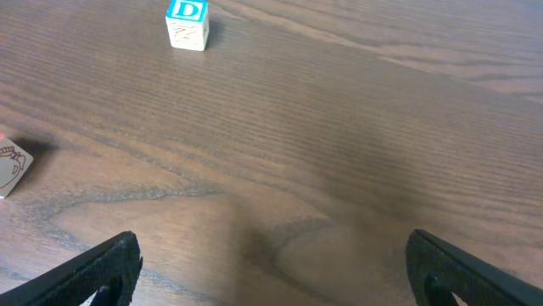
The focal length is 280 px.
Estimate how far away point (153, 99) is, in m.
0.218
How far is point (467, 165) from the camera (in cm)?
23.0
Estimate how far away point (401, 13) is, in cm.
32.2
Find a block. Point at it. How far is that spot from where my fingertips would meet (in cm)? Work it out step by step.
Where the fingertips would meet: at (268, 253), depth ≈ 9.5 cm
Block: at (187, 15), depth ≈ 22.3 cm
Forward = object depth - fingertip depth = 22.3 - 9.5 = 12.8 cm
Right of the fingertips ≈ -6.6 cm
Down from the fingertips ≈ -14.6 cm
Total distance = sqrt(forward^2 + right^2 + down^2) = sqrt(12.8^2 + (-6.6)^2 + (-14.6)^2) = 20.5 cm
